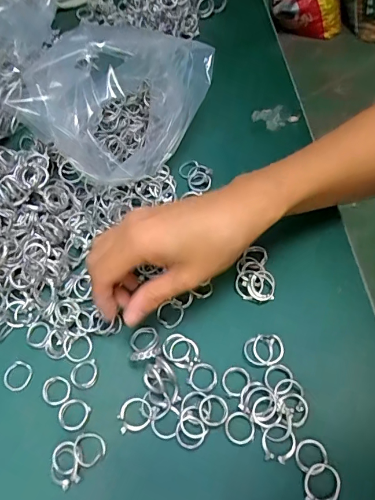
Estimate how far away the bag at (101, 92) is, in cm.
39.8
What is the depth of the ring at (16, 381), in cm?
32.3
